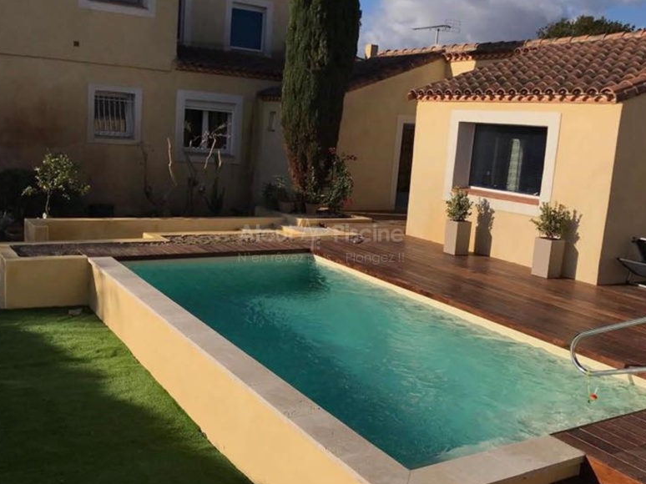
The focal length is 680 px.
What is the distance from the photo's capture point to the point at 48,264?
448 inches

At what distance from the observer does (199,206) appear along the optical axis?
20752 millimetres

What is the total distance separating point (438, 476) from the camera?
5142 mm

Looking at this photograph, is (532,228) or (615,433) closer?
(615,433)

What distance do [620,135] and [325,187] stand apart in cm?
857

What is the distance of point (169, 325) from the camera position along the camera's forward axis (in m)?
8.39

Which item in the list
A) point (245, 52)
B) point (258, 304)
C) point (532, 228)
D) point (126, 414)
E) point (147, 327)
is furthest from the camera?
point (245, 52)

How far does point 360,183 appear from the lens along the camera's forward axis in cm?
2079

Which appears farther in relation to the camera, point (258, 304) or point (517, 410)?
point (258, 304)

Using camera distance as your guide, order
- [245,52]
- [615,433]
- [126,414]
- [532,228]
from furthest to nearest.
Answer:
[245,52], [532,228], [126,414], [615,433]

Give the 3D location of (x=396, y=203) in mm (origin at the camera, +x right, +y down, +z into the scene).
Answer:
(2402, -1279, 22517)

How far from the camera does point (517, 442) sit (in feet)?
20.6

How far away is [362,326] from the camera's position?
34.7 ft

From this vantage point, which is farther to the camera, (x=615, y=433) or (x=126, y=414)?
(x=126, y=414)

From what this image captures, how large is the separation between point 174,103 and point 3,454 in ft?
49.2

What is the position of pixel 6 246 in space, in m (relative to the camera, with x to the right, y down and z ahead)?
(-5.72, 0.08, 12.33)

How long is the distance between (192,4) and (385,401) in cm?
1810

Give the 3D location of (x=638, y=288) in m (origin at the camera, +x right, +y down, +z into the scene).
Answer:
(5.78, 0.85, 12.56)

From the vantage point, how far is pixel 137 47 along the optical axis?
19388mm

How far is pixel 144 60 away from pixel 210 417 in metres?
14.7

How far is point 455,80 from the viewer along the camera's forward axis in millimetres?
16572

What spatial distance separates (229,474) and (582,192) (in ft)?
29.4

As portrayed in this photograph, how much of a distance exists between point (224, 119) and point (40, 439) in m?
15.6
